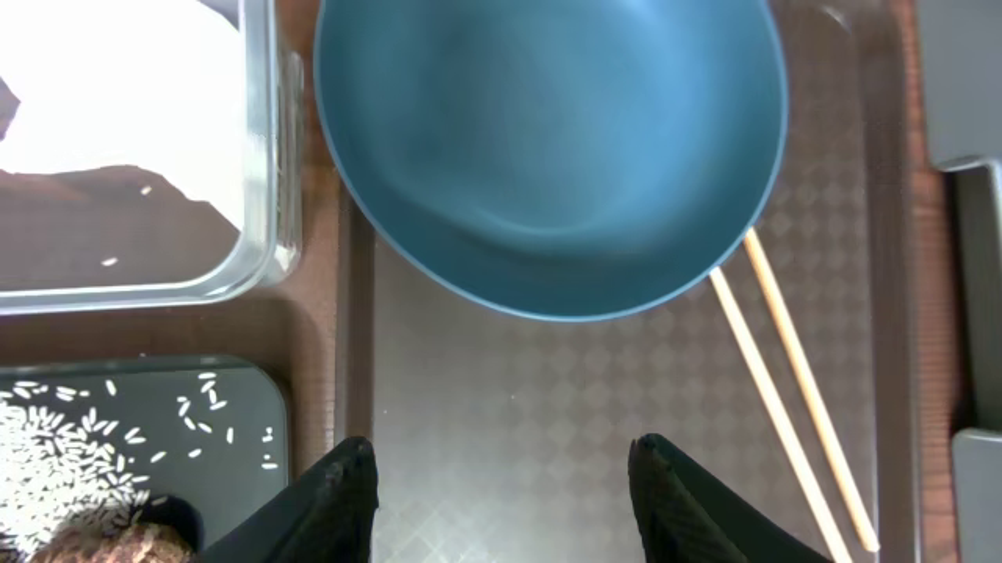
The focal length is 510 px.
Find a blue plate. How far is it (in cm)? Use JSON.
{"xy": [555, 130], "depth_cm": 25.6}
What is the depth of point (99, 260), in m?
0.22
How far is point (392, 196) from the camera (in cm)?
22.4
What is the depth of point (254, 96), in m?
0.14
